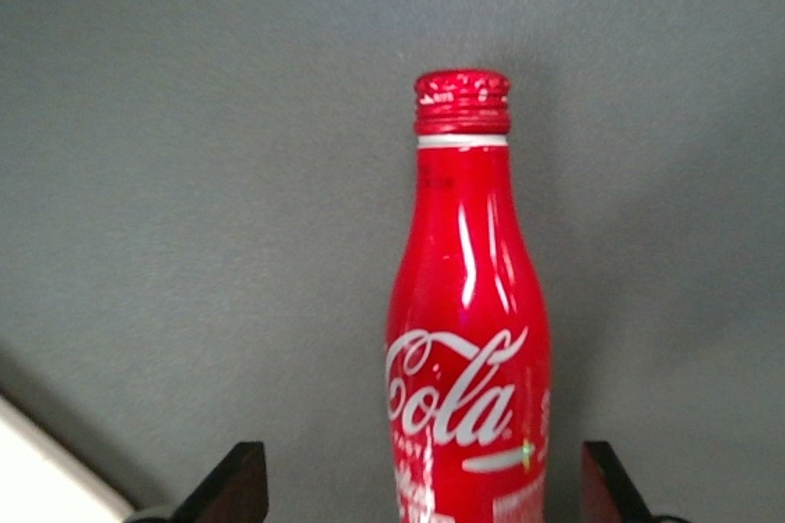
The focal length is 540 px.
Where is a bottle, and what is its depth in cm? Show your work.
Position in the image: (468, 337)
Opposite edges: (387, 335), (549, 335)
Apparent size = 549 - 387 = 162 px
True size: about 4.3 cm
Depth = focal length * true size / apparent size = 540 * 4.3 / 162 = 14.3 cm
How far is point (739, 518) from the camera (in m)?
0.20
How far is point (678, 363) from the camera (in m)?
0.19
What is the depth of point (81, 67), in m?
0.18
